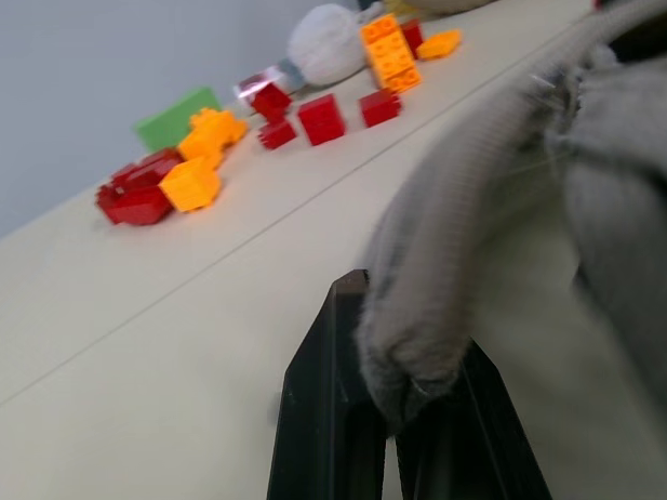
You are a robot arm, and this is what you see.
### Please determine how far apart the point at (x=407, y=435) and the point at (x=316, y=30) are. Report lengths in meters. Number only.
0.448

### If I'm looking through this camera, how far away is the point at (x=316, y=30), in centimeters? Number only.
43.4

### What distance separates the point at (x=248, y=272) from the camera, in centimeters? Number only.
24.8

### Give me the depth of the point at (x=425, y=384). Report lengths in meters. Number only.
0.061

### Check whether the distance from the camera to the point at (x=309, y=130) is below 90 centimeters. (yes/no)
Yes.

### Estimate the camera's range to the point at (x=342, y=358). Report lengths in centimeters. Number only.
6.4

